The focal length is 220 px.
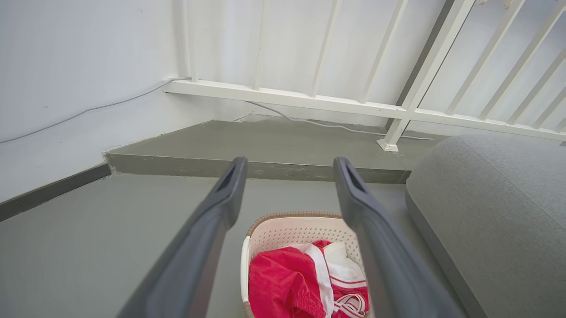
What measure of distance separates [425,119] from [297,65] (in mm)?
555

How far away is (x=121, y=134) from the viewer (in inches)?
23.99

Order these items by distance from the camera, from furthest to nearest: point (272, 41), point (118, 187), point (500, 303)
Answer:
point (272, 41) → point (118, 187) → point (500, 303)

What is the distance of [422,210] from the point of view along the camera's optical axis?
0.59 meters

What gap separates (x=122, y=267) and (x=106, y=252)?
0.185ft

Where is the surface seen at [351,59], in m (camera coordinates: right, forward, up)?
(0.299, 0.927, 0.399)

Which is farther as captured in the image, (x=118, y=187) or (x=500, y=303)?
(x=118, y=187)

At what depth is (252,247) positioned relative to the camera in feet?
1.45

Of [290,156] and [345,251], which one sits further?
[290,156]

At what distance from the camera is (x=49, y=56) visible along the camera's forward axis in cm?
40.7

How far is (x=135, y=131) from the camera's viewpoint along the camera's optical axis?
63.7 cm

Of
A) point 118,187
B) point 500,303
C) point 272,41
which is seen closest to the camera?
point 500,303

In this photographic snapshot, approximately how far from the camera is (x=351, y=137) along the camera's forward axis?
36.65 inches

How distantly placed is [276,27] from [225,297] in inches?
33.98

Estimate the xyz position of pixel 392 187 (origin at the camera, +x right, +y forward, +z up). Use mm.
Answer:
(416, 811, -134)

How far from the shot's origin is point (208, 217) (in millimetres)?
74

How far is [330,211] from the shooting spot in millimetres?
673

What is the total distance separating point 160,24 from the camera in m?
0.54

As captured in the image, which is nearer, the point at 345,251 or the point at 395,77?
the point at 345,251

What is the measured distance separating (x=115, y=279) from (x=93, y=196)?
0.26 metres

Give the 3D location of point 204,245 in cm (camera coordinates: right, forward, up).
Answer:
(-2.5, 6.8, -3.0)

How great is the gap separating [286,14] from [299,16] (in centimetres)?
5.1

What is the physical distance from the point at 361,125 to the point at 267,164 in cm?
56.5
